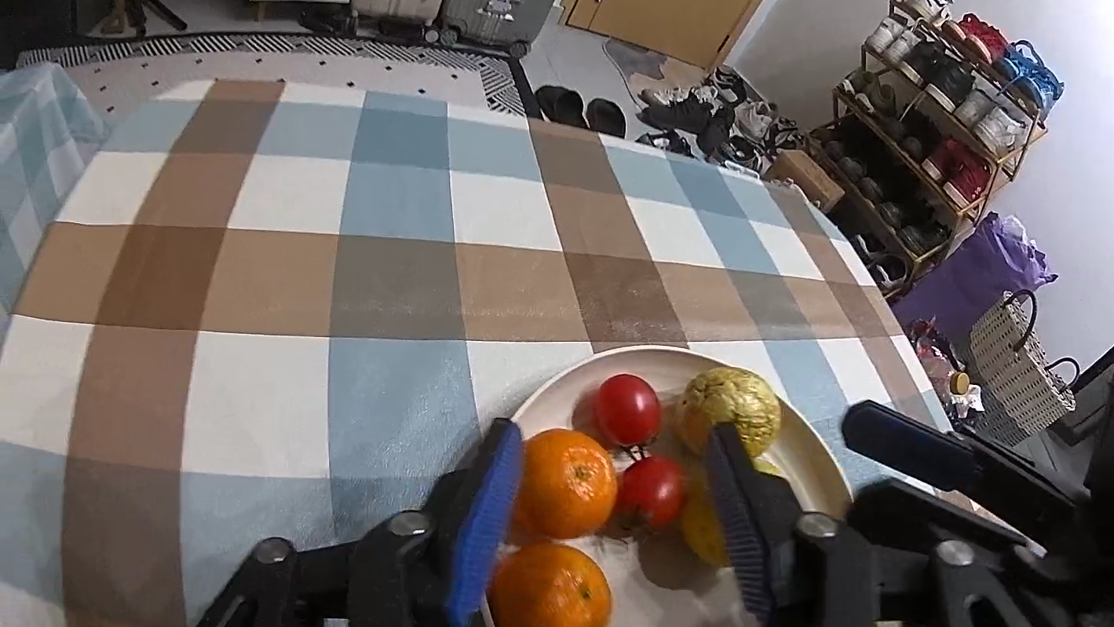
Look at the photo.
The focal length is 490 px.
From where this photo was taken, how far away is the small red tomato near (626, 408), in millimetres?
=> 202 mm
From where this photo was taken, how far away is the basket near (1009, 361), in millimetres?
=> 819 mm
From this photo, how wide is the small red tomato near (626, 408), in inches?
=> 1.1 in
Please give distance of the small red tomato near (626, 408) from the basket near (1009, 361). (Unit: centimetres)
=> 108.5 cm
